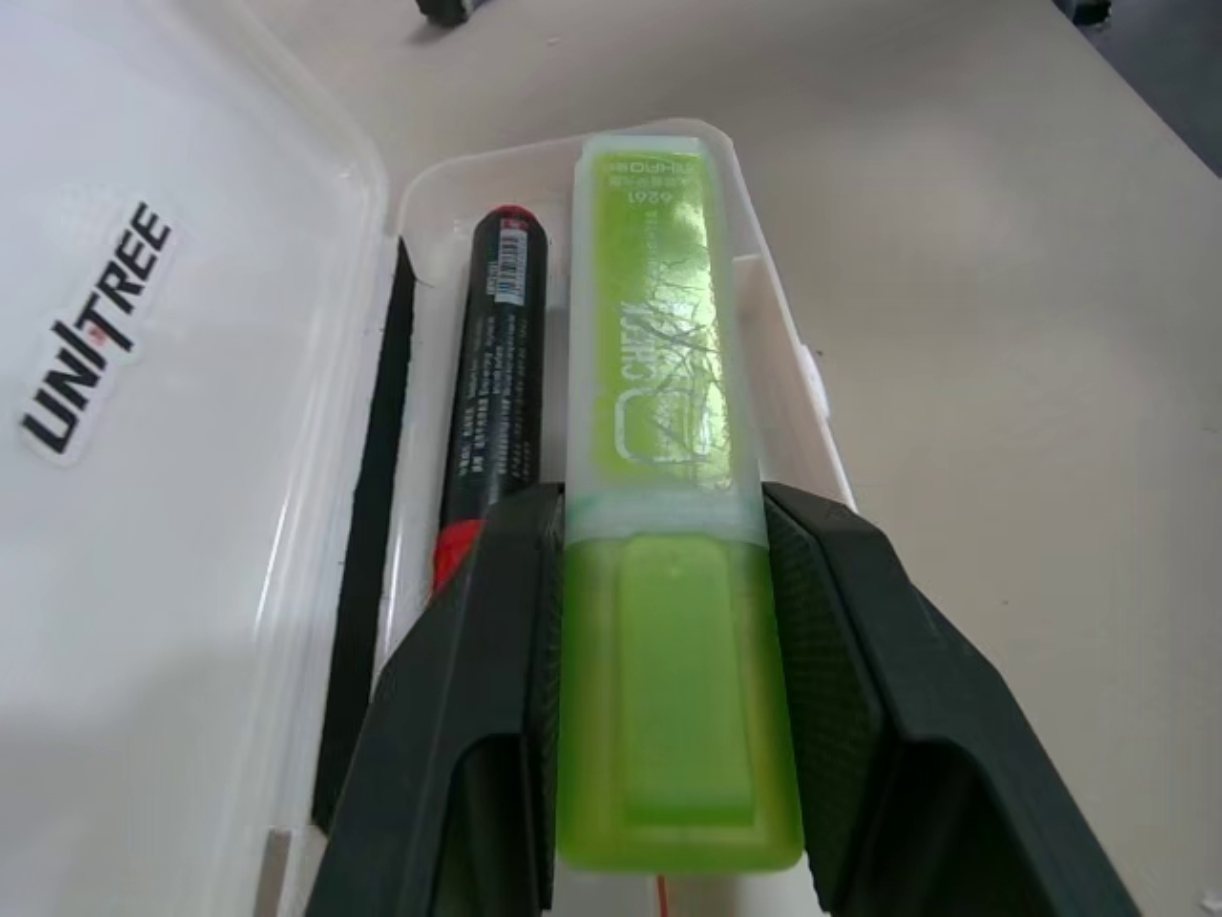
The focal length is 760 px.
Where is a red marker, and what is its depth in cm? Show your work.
Location: (487, 383)
Opposite edges: (455, 396), (541, 406)
Size in pixels = √((541 − 455)² + (406 − 396)²) = 87 px
Actual size ≈ 1.8 cm
Distance from the camera = focal length × actual size / size in pixels = 760 × 1.8 / 87 = 15.7 cm
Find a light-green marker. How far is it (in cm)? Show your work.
Location: (659, 419)
Opposite edges: (566, 504), (762, 504)
Size in pixels = 762 − 566 = 196 px
Actual size ≈ 2.3 cm
Distance from the camera = focal length × actual size / size in pixels = 760 × 2.3 / 196 = 8.9 cm
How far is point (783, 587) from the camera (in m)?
0.08
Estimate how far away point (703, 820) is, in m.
0.07
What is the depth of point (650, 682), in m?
0.08
